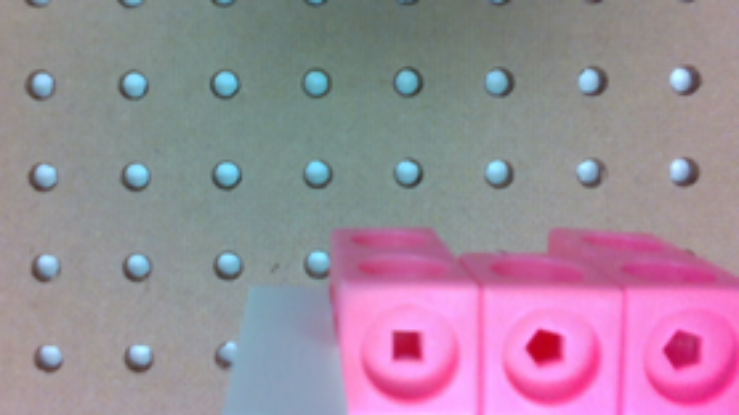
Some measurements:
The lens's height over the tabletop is 8.2 in.
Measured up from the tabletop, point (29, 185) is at 0.0 in.
